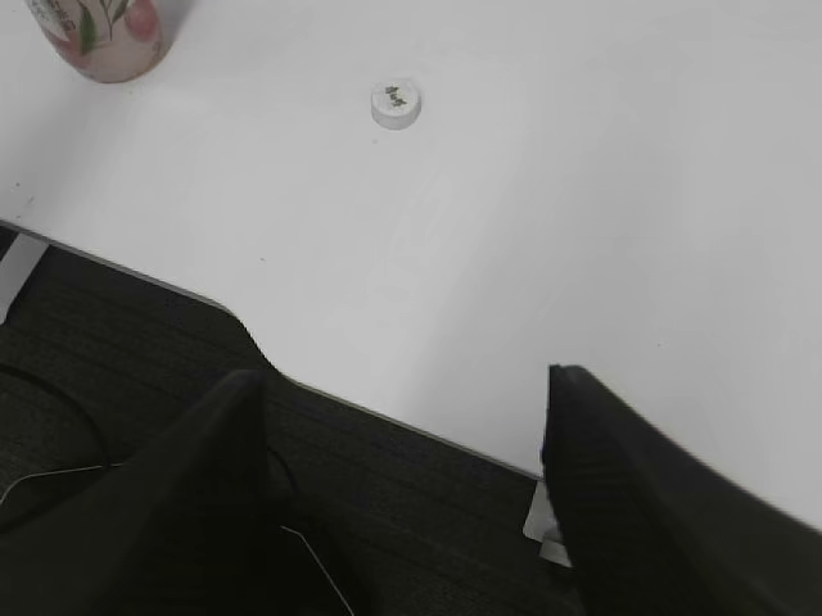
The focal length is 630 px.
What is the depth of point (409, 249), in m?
0.350
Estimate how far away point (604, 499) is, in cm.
9.2
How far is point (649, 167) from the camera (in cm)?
36.3
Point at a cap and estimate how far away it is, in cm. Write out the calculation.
Location: (396, 102)
Opposite edges: (370, 105), (420, 105)
Size in the image = 420 − 370 = 50 px
True size ≈ 3.0 cm
Distance = focal length × true size / size in the image = 630 × 3.0 / 50 = 37.8 cm
